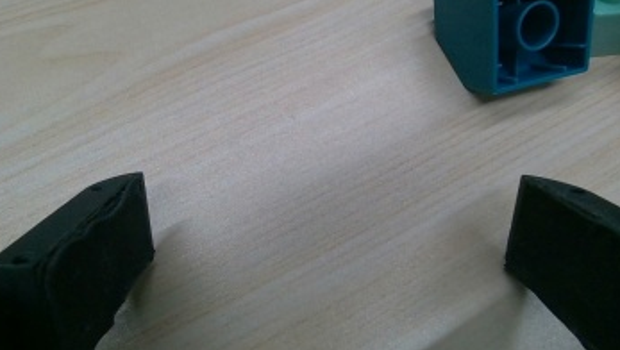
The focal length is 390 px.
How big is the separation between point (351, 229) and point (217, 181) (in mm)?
38

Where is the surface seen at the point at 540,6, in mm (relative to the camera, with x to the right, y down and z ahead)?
(64, -47, 110)

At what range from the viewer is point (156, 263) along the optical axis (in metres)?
0.095

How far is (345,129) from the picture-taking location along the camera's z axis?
0.376 ft

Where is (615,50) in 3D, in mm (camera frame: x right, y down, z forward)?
(99, -40, 129)

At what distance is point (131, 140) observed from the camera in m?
0.111

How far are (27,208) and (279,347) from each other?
0.076m

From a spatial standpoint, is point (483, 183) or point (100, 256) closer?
point (100, 256)

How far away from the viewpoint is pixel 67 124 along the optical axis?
4.42 inches

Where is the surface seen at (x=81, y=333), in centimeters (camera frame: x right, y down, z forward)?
(-3.7, 2.6, 6.2)

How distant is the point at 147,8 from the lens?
13.5 centimetres

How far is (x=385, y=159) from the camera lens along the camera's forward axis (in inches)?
4.35

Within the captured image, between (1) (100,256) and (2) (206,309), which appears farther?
(2) (206,309)

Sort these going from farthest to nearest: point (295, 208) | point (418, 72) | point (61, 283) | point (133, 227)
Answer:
point (418, 72) > point (295, 208) > point (133, 227) > point (61, 283)

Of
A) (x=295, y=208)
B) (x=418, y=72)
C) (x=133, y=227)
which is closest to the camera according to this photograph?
(x=133, y=227)

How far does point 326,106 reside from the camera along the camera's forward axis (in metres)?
0.118

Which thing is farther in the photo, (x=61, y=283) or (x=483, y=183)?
(x=483, y=183)

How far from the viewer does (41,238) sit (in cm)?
5.9

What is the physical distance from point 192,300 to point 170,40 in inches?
3.39

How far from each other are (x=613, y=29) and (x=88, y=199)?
5.88 inches

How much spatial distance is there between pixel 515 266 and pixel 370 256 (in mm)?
35

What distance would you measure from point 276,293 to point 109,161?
0.197 ft

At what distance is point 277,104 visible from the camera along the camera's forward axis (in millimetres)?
118
